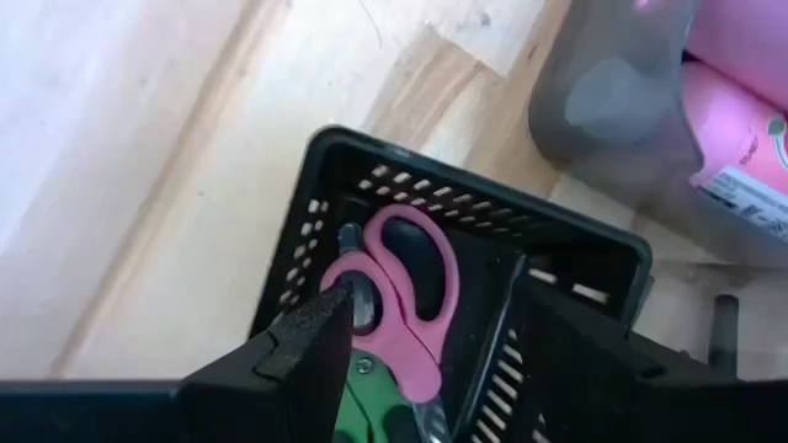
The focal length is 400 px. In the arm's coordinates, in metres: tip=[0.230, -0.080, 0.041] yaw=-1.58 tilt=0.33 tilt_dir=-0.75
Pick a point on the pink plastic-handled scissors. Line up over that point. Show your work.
Pink plastic-handled scissors: pixel (406, 339)
Where the gripper would land: (403, 268)
Error right in the image ≈ 0.001 m
Error up in the image ≈ -0.026 m
Image right, in the arm's axes = (cos(yaw), sin(yaw)) = (cos(-1.58), sin(-1.58)) = (-0.009, -1.000)
Image up, in the arm's axes = (-sin(yaw), cos(yaw)) = (1.000, -0.009)
Move = error right × image right + error up × image up = 0.001 × (-0.009, -1.000) + (-0.026) × (1.000, -0.009) = (-0.026, -0.001) m
Target = tip + move = (0.230, -0.080) + (-0.026, -0.001) = (0.204, -0.081) m
Length of the move = √((-0.026)² + (-0.001)²) = 0.026 m
Lined up before moving (within 0.02 m)? 0.026 ≥ 0.02, so no
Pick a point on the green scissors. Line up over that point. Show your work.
Green scissors: pixel (376, 419)
Where the gripper would land: (403, 268)
Error right in the image ≈ -0.009 m
Error up in the image ≈ -0.059 m
Image right, in the arm's axes = (cos(yaw), sin(yaw)) = (cos(-1.58), sin(-1.58)) = (-0.009, -1.000)
Image up, in the arm's axes = (-sin(yaw), cos(yaw)) = (1.000, -0.009)
Move = error right × image right + error up × image up = -0.009 × (-0.009, -1.000) + (-0.059) × (1.000, -0.009) = (-0.059, 0.010) m
Target = tip + move = (0.230, -0.080) + (-0.059, 0.010) = (0.171, -0.070) m
Length of the move = √((-0.059)² + 0.010²) = 0.060 m
Lined up before moving (within 0.02 m)? 0.060 ≥ 0.02, so no
